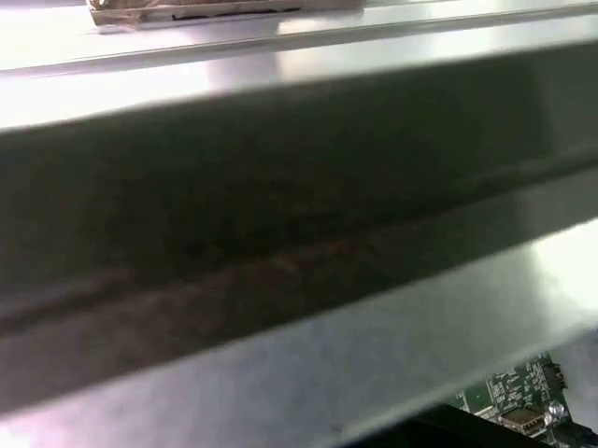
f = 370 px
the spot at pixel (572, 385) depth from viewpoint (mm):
214
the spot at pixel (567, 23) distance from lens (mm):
270
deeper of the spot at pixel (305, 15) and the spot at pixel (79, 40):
spot at pixel (305, 15)
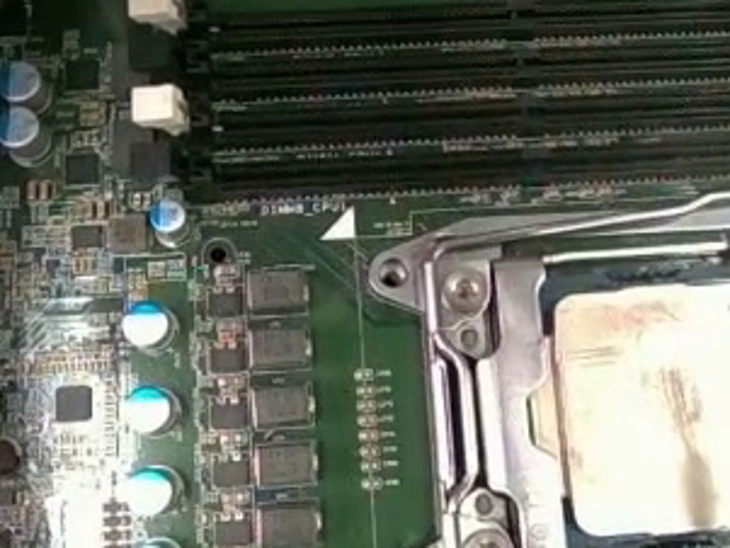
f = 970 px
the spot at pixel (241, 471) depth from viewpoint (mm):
173
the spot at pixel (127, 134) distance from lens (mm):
184
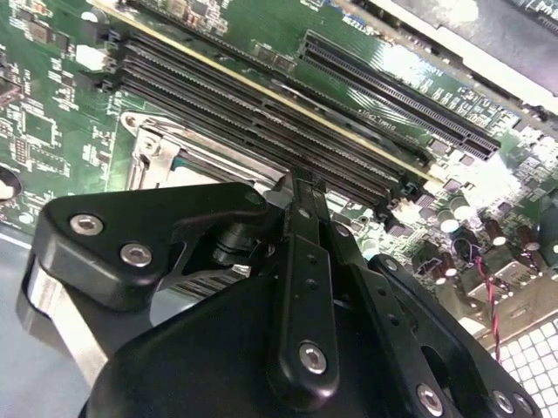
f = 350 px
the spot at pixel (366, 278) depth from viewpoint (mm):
95
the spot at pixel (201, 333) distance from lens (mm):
65
